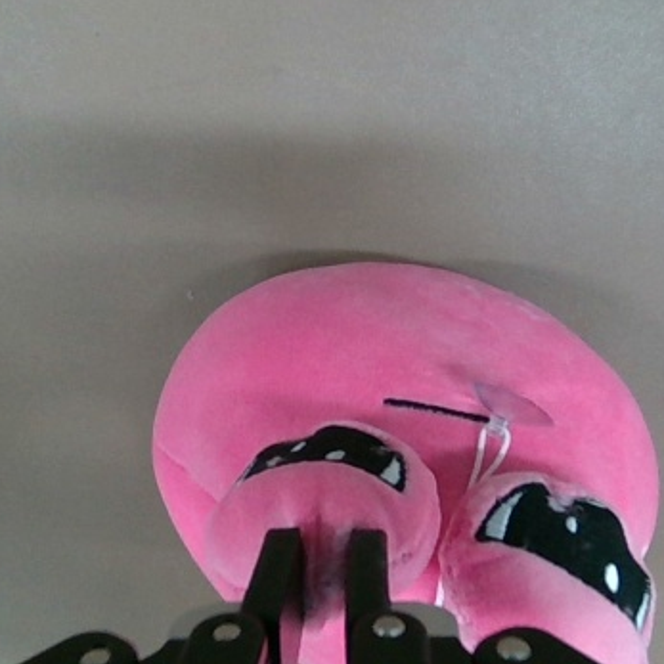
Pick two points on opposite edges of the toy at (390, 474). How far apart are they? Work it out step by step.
Actual size ≈ 17.7 cm
Edge pixels: (160, 481), (655, 468)
Apparent size = √((655 - 160)² + (481 - 468)²) = 495 px
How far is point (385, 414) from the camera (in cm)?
23.1
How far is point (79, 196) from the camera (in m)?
0.336
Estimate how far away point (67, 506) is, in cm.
37.7
